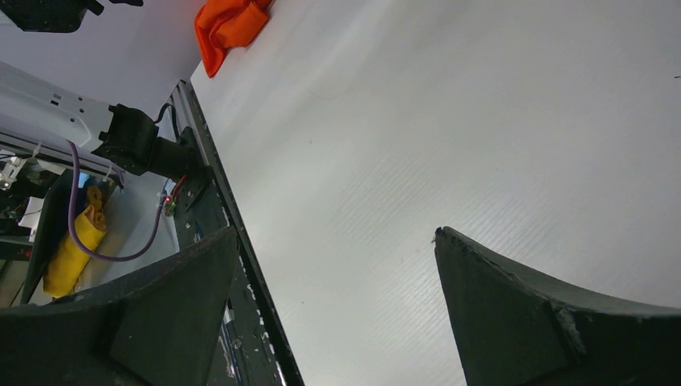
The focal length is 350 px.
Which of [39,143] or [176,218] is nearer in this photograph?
[176,218]

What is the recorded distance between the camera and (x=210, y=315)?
116 millimetres

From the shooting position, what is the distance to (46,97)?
447 mm

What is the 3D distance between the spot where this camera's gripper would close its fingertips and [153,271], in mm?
74

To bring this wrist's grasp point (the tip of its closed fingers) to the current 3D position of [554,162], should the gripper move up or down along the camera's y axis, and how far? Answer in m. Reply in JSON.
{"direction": "up", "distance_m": 0.038}

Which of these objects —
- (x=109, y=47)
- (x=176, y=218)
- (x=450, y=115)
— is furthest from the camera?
(x=109, y=47)

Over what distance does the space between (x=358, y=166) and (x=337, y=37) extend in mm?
200

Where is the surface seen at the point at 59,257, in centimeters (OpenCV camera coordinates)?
(-66.7, 15.2, 82.2)

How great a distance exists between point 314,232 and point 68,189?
30.97 inches

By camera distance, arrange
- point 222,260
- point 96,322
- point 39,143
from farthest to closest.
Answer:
point 39,143 → point 222,260 → point 96,322

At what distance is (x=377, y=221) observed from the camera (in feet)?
1.045

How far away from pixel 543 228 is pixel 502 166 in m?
0.055

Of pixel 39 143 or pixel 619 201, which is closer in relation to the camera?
pixel 619 201

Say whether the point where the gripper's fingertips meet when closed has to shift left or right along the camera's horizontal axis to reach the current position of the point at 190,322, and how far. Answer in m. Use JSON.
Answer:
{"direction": "left", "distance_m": 0.042}

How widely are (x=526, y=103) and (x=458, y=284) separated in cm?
20.0

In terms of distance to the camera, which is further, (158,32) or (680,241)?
(158,32)

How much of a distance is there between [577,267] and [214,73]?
685 mm

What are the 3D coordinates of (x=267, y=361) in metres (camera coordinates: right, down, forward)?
(-0.074, 0.172, 0.355)

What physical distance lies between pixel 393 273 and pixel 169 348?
22.3 centimetres

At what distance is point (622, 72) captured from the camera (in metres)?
0.224

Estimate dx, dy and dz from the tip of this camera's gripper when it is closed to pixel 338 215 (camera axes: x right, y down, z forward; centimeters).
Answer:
(0.1, 0.4, 20.4)

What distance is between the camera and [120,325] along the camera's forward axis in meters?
0.069

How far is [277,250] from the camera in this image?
0.399 m

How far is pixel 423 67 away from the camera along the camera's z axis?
338mm

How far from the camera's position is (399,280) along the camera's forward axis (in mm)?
286

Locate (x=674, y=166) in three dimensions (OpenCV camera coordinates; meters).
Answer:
(0.189, -0.015, 0.194)

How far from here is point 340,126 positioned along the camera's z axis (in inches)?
15.47
